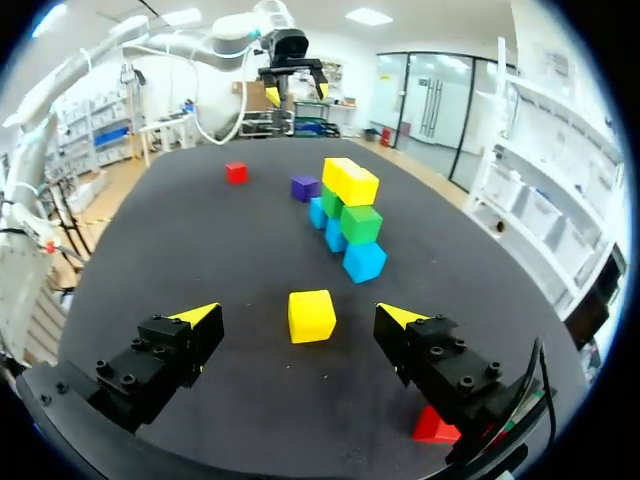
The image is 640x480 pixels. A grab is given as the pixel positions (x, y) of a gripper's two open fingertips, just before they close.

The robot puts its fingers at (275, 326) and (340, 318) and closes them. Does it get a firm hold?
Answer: Yes

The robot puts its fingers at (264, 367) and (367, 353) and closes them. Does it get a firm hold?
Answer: No

